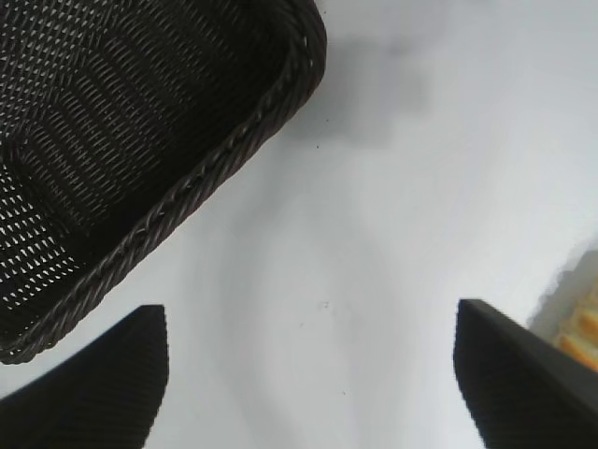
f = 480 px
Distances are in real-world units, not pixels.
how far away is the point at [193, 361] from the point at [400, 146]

8.0in

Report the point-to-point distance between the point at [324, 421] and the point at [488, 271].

5.6in

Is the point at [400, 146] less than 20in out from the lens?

yes

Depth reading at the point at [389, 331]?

11.9in

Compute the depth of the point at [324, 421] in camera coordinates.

12.4in

